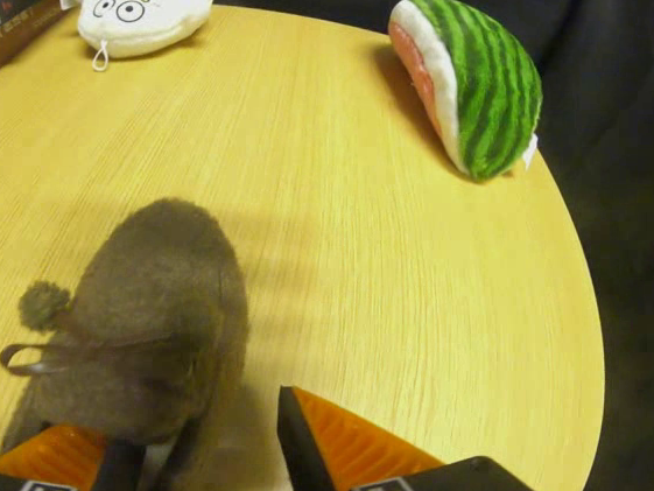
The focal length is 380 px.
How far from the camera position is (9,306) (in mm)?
168

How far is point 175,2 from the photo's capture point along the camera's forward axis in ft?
1.005

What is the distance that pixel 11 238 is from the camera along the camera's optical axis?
7.56 inches

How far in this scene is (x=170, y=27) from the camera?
319 millimetres

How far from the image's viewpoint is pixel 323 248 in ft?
0.846

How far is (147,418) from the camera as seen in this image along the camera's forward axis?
0.334ft

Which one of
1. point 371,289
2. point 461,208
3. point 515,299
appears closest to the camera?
point 371,289

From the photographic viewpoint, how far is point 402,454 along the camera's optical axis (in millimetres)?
99

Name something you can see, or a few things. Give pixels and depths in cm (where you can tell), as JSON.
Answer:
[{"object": "white plush toy", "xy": [145, 4], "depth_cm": 28.6}, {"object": "wooden table", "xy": [395, 278], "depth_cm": 26.1}, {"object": "watermelon-slice plush", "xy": [477, 85], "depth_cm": 28.6}, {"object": "fuzzy brown shoe", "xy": [162, 301]}]

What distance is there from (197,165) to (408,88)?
0.302 m

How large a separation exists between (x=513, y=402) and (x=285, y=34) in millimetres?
538

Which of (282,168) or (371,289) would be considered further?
(282,168)

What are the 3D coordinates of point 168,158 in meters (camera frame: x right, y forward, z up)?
(-0.119, 0.269, 0.079)

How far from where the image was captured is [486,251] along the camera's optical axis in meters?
0.302

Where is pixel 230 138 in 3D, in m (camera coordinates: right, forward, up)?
(-0.076, 0.298, 0.103)

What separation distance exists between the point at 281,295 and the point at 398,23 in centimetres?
37.5

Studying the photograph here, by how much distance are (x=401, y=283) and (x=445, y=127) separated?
17.2 centimetres

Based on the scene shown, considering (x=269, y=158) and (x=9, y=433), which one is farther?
(x=269, y=158)
